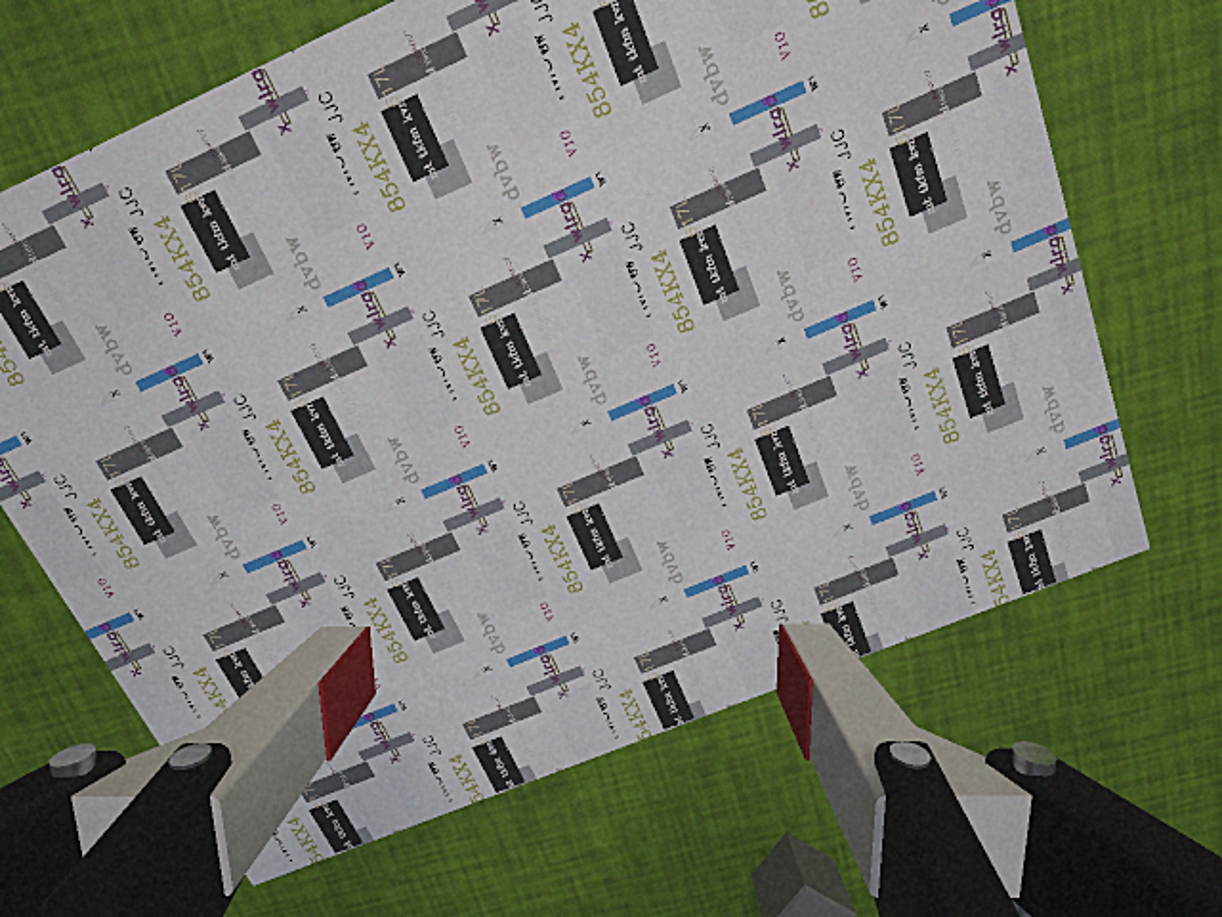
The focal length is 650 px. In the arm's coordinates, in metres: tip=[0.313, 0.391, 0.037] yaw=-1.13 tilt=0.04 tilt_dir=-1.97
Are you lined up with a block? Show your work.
Block: at (800, 883)
Where the gripper would land: (584, 543)
Offset right in the image ≈ 0.062 m
Offset up in the image ≈ -0.100 m
Image right, in the arm's axes = (cos(yaw), sin(yaw)) = (cos(-1.13), sin(-1.13)) = (0.427, -0.904)
Image up, in the arm's axes = (-sin(yaw), cos(yaw)) = (0.904, 0.427)
Move = offset right × image right + offset up × image up = 0.062 × (0.427, -0.904) + (-0.100) × (0.904, 0.427) = (-0.064, -0.099) m
Target = tip + move = (0.313, 0.391) + (-0.064, -0.099) = (0.249, 0.292) m
Distance to move = √((-0.064)² + (-0.099)²) = 0.118 m
Lined up (within 0.02 m)? 0.118 ≥ 0.02, so no
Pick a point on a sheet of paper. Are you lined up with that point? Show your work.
Sheet of paper: at (554, 373)
Where the gripper would land: (584, 543)
Offset right in the image ≈ -0.006 m
Offset up in the image ≈ 0.049 m
Image right, in the arm's axes = (cos(yaw), sin(yaw)) = (cos(-1.13), sin(-1.13)) = (0.427, -0.904)
Image up, in the arm's axes = (-sin(yaw), cos(yaw)) = (0.904, 0.427)
Move = offset right × image right + offset up × image up = -0.006 × (0.427, -0.904) + 0.049 × (0.904, 0.427) = (0.042, 0.026) m
Target = tip + move = (0.313, 0.391) + (0.042, 0.026) = (0.355, 0.417) m
Distance to move = √(0.042² + 0.026²) = 0.049 m
Lined up (within 0.02 m)? 0.049 ≥ 0.02, so no
